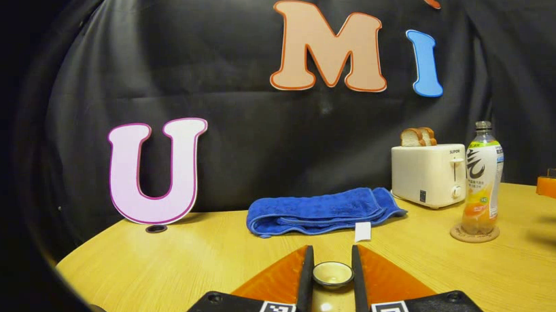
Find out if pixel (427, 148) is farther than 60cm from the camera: No.
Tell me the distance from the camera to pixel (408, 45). Approximately 54.9cm.
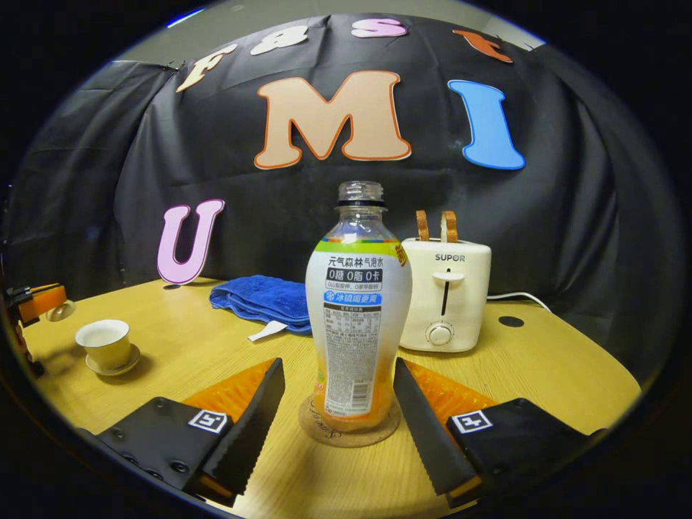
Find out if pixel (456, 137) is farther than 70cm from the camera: No.
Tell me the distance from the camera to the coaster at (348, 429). Approximately 13.8cm.
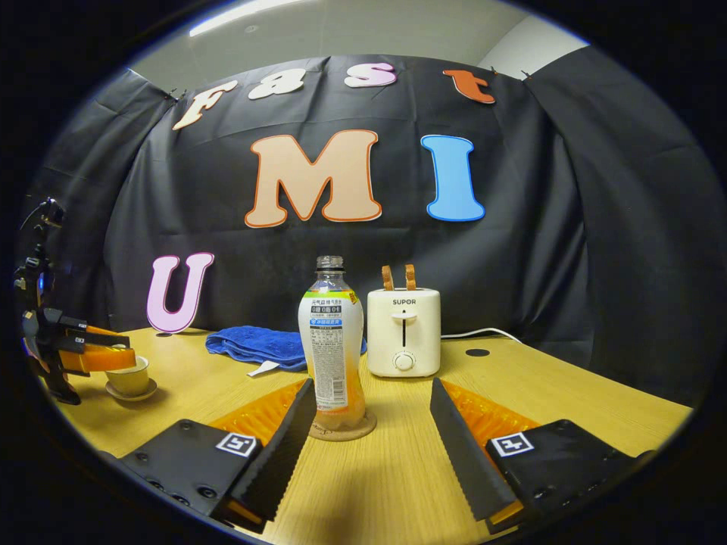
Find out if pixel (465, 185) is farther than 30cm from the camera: Yes.
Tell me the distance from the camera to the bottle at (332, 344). Approximately 20.8cm.
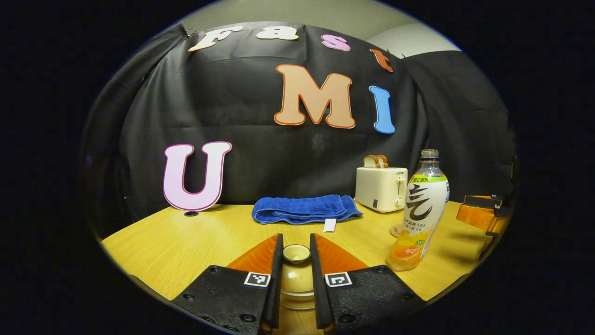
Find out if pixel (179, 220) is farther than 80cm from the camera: No.
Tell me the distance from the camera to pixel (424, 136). Approximately 60.2cm.
